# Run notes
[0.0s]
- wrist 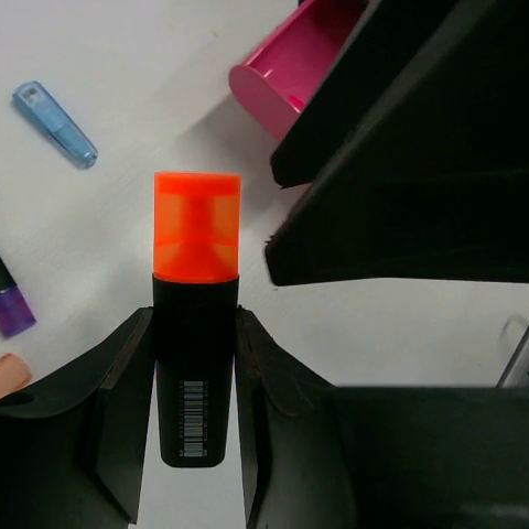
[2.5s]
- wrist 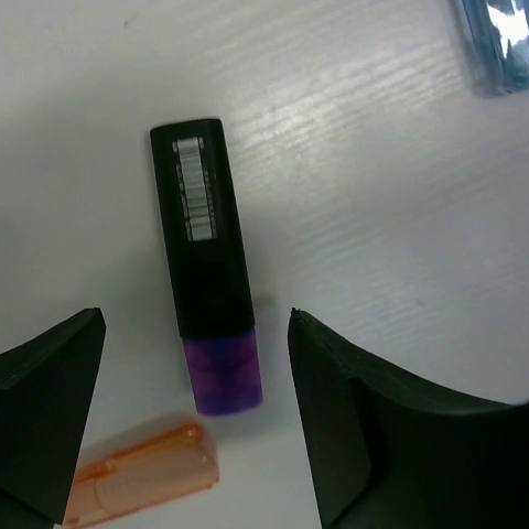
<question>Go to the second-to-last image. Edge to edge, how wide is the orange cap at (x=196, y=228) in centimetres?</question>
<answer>The orange cap at (x=196, y=228) has a width of 2.6 centimeters.</answer>
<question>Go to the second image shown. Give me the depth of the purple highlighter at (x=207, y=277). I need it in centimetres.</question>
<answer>The camera sees the purple highlighter at (x=207, y=277) at a depth of 14.6 centimeters.</answer>
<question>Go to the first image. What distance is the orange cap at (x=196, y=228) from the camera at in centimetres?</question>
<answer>Looking through the camera, the orange cap at (x=196, y=228) is about 12.6 centimeters away.</answer>
